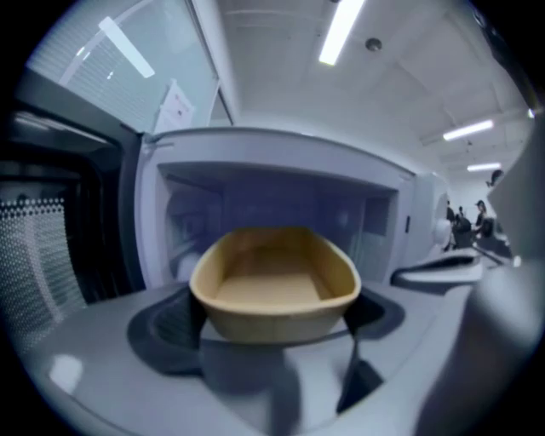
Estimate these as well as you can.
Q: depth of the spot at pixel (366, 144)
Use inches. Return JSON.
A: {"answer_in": 81.8}
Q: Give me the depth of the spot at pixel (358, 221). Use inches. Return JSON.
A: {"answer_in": 7.8}
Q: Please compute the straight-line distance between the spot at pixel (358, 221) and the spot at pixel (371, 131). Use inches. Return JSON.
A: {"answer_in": 130.7}
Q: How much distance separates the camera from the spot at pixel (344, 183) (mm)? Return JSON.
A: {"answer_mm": 143}
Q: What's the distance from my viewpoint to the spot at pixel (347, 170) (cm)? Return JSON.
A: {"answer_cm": 11.2}
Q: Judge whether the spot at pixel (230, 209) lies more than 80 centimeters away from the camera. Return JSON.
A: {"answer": false}
